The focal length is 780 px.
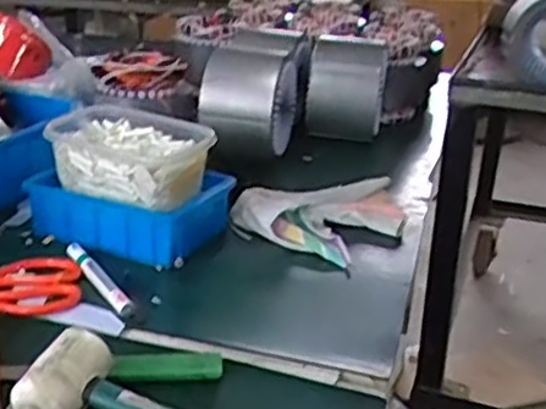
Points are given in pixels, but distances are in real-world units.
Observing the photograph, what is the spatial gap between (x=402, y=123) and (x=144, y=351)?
0.655 m

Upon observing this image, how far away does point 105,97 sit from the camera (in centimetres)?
97.0

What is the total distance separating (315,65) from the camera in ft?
3.602

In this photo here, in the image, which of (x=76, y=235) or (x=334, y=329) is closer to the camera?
(x=334, y=329)

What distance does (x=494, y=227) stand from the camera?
6.993 feet

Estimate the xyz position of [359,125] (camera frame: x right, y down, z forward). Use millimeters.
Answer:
(127, -116, 1142)

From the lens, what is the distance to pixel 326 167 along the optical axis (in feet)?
3.515

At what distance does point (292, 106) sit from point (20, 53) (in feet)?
1.272

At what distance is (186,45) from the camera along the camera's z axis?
1241 millimetres

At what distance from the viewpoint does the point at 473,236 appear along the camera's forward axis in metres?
2.213

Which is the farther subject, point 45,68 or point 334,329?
point 45,68

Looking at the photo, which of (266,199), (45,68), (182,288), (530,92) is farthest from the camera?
(530,92)

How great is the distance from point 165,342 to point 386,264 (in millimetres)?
266

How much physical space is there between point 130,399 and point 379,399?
0.191m

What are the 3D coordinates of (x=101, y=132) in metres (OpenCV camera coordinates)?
(-0.187, -0.079, 0.838)

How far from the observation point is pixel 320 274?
30.61 inches

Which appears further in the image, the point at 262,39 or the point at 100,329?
the point at 262,39

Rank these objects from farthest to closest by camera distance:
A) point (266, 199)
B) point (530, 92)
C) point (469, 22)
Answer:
point (469, 22)
point (530, 92)
point (266, 199)

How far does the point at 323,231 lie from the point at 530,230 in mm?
1479

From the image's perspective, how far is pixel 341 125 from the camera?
3.820 feet

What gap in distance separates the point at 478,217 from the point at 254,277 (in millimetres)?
1475

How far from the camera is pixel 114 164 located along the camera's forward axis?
2.528 ft

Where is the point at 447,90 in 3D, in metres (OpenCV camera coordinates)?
(0.270, -0.176, 1.213)
